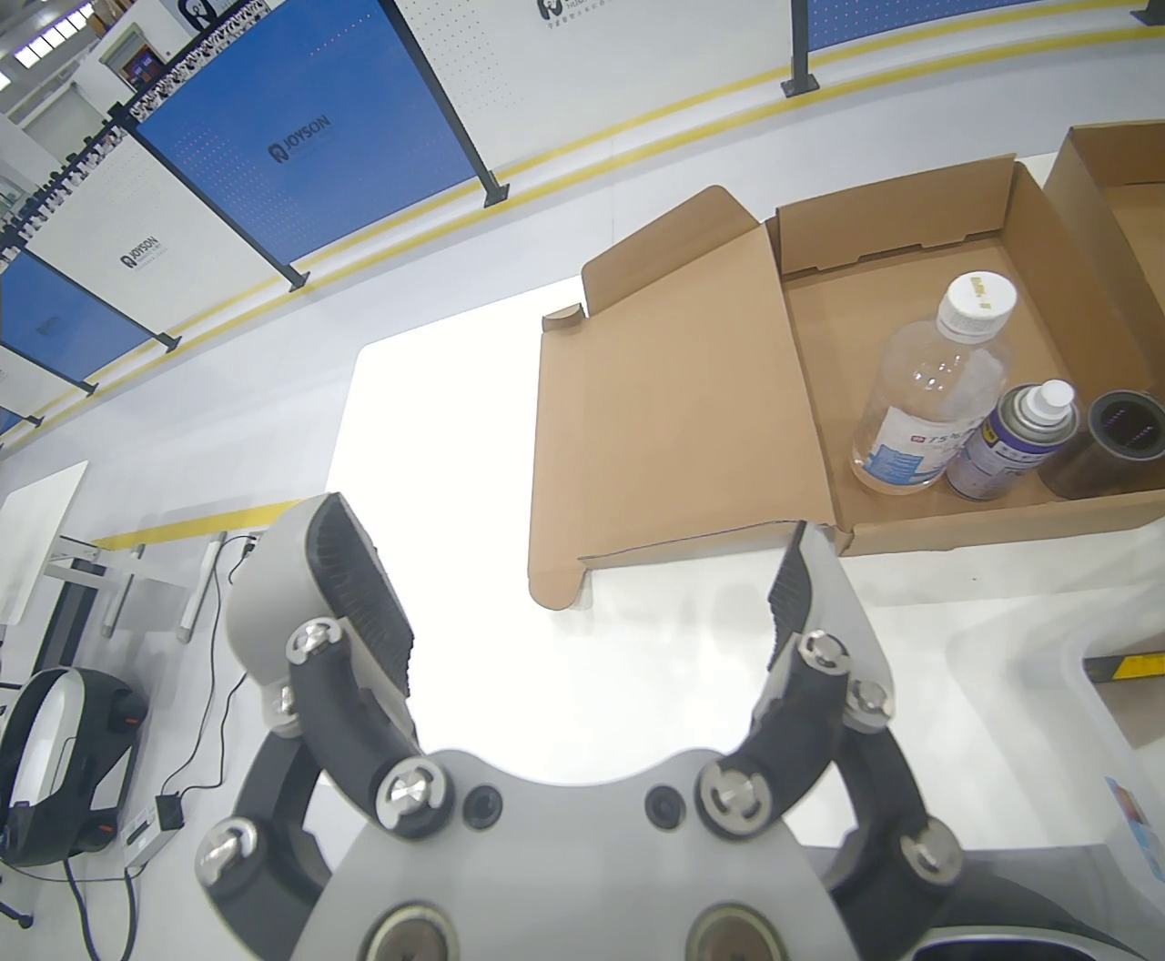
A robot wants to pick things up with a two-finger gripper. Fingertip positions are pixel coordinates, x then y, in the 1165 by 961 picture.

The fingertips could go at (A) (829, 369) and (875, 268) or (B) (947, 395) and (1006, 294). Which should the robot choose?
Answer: B

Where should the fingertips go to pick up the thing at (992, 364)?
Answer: [[882, 346], [1033, 323]]

